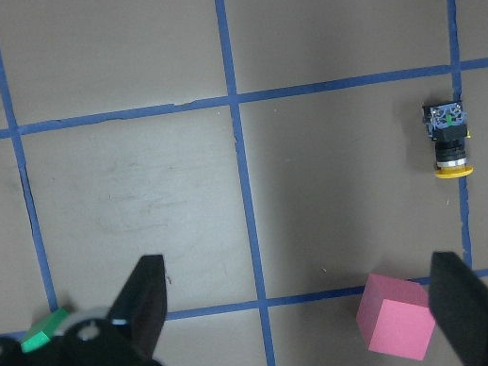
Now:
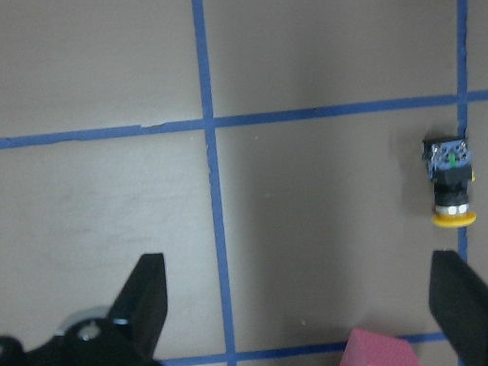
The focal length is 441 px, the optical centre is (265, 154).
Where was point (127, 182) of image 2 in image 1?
[164, 154]
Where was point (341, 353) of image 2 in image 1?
[360, 295]
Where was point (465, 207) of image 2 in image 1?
[463, 160]
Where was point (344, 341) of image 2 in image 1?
[362, 284]
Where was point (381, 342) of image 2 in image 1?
[392, 285]
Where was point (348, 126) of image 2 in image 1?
[355, 96]
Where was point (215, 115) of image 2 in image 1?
[238, 92]
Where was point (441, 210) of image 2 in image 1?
[442, 164]
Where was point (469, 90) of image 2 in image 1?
[461, 60]
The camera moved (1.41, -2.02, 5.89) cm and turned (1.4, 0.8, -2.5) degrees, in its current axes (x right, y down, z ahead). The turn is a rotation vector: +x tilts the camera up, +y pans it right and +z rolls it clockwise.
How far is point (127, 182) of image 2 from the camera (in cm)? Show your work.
In image 1: (164, 154)
Lens distortion: small
With the camera's turn undone = (164, 154) rotated by (-1.4, -0.8, 2.5) degrees = (157, 160)
Shift in x = 157 - 127 = 30 px
Pixels from centre = 157 - 265 = -108 px
Depth = (focal length * move right - pixels from centre * move ahead) / shift = (441 * 1.41 - (-108) * 5.89) / 30 = (621.81 - (-636.12)) / 30 = 1257.93 / 30 = 41.9 cm
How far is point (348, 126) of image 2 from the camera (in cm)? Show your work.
In image 1: (355, 96)
Lens distortion: small
With the camera's turn undone = (355, 96) rotated by (-1.4, -0.8, 2.5) degrees = (351, 111)
Shift in y = 111 - 126 = -15 px
Pixels from centre = 111 - 154 = -43 px
Depth = (focal length * move down - pixels from centre * move ahead) / shift = (441 * (-2.02) - (-43) * 5.89) / (-15) = (-890.82 - (-253.27)) / (-15) = -637.55 / (-15) = 42.5 cm
